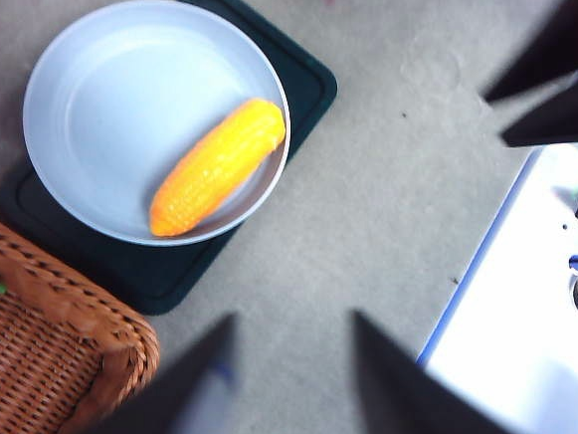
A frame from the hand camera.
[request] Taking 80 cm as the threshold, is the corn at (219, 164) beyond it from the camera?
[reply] No.
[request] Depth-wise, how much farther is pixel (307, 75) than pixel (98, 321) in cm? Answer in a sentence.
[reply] The difference in camera distance, pixel (307, 75) minus pixel (98, 321), is 11.6 cm.
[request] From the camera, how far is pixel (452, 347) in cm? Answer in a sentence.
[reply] From the viewpoint of this photo, pixel (452, 347) is 40.1 cm away.
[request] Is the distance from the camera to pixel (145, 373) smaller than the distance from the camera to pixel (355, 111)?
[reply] Yes.
